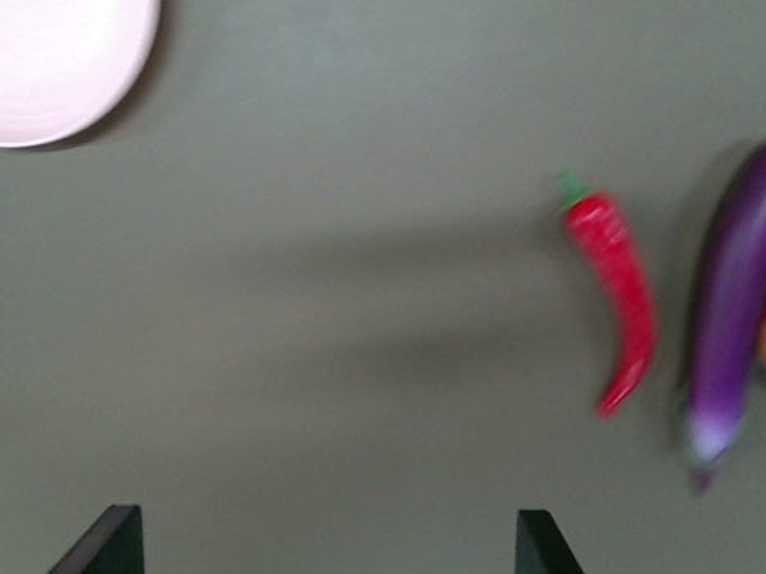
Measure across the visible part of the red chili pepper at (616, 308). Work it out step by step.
True size ≈ 13.8 cm
Endpoints: (597, 193), (631, 390)
Size in the image = √((631 − 597)² + (390 − 193)²) = 200 px
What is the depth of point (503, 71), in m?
0.396
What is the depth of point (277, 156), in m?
0.412
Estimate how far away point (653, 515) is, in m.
0.469
